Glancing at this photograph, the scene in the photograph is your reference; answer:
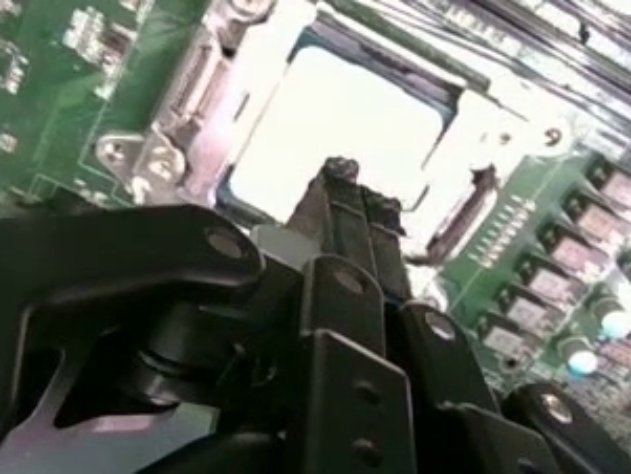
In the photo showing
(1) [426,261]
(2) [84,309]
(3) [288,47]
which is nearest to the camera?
(2) [84,309]

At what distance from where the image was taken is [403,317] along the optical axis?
0.405 feet

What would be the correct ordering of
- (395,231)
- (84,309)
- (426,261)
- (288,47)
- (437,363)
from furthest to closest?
(426,261) → (288,47) → (395,231) → (437,363) → (84,309)

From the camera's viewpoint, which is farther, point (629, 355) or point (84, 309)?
point (629, 355)

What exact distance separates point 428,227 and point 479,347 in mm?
45

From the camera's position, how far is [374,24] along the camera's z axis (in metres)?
0.195

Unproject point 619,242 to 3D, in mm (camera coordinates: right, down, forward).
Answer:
(80, 2, 223)

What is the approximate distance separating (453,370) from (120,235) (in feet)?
0.158

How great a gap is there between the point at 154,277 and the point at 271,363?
19 millimetres

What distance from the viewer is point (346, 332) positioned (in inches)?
4.22

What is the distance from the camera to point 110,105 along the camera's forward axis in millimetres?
205

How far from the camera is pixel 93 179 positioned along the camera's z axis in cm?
21.4

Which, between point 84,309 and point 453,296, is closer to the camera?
point 84,309

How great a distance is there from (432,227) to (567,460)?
0.110m

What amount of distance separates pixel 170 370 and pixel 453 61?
0.122m

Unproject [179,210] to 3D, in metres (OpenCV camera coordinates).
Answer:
(-0.018, -0.003, 0.113)

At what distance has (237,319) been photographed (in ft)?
0.353

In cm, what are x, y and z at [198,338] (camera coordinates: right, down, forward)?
(-1.5, 1.3, 10.6)

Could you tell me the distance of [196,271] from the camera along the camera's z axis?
4.04 inches

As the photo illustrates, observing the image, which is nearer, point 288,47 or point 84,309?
point 84,309

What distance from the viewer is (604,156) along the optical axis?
0.213 metres

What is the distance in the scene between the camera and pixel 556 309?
0.765 ft
